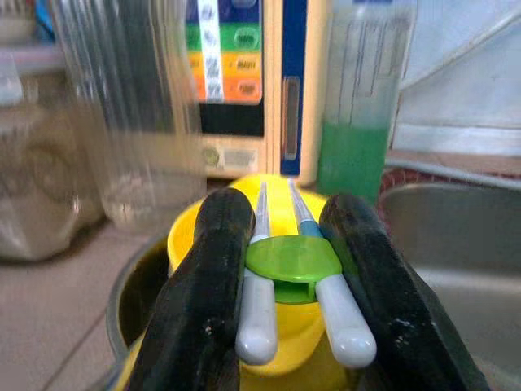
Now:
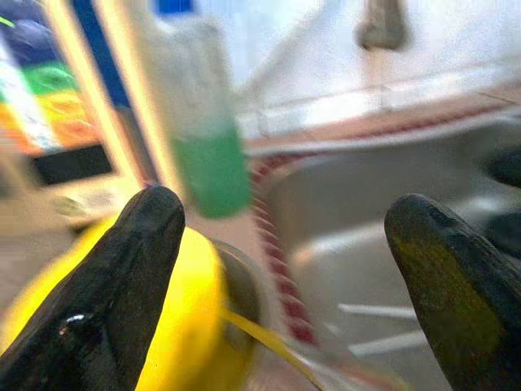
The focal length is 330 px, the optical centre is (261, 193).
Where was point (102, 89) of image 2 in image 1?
[281, 57]
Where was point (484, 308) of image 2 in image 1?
on the gripper
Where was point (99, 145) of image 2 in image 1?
[257, 107]
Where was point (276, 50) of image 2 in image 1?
[435, 65]
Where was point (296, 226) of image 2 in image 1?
[400, 246]
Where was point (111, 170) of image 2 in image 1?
[261, 135]
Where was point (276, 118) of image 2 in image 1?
[408, 132]
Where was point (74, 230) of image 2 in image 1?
[206, 179]
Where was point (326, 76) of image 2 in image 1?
[481, 104]
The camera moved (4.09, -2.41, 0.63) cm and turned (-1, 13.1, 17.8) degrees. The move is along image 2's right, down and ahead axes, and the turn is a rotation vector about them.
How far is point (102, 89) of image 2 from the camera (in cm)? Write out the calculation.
Match in image 1: (281, 57)
Lens distortion: small
With the camera's turn undone = (281, 57) rotated by (1, -13.1, -17.8) degrees = (161, 59)
Disparity in x = 161 − 102 = 59 px
Pixels from centre = 161 − 261 = -100 px
Depth = (focal length × move right − pixels from centre × move ahead) ÷ disparity = (330 × 4.09 − (-100) × 0.63) ÷ 59 = (1349.7 − (-63)) ÷ 59 = 1412.7 ÷ 59 = 23.9 cm
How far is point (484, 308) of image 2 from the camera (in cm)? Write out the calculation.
Match in image 1: it moves with the camera, so can't triangulate
Depth by eye ≈ 6.1 cm
